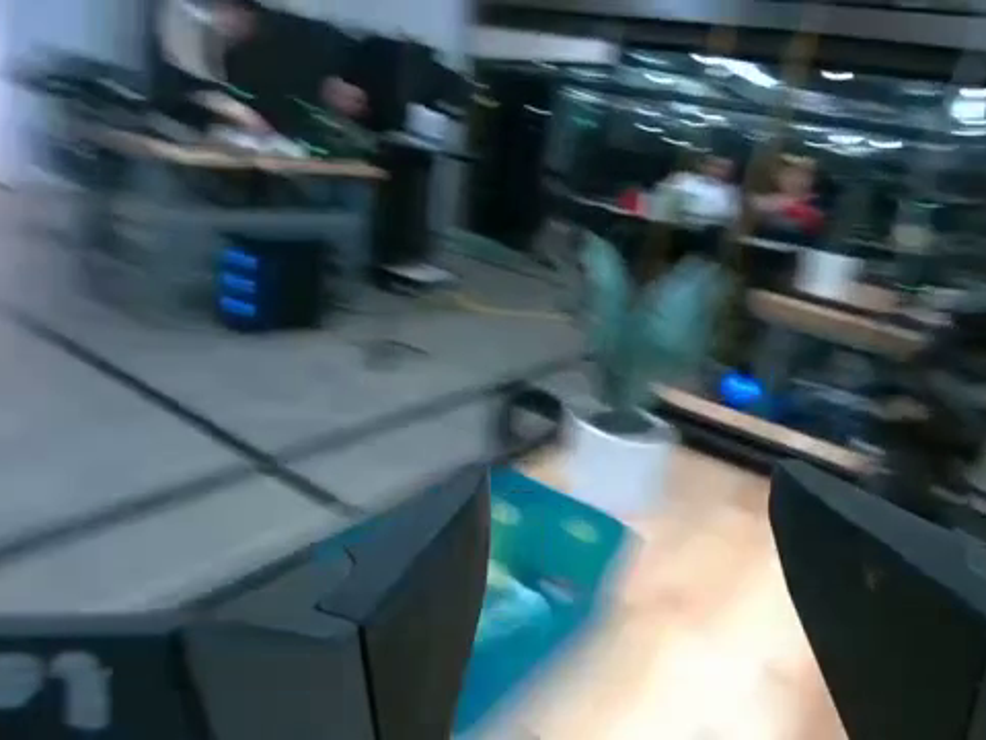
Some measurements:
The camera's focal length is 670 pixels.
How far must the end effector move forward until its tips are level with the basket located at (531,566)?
About 33.6 centimetres, forward only.
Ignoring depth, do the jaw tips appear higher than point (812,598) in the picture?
Yes.
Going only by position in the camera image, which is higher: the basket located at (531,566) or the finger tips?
In the camera image, the finger tips appear higher than the basket located at (531,566).
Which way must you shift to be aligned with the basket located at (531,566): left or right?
Going by the photo, left.
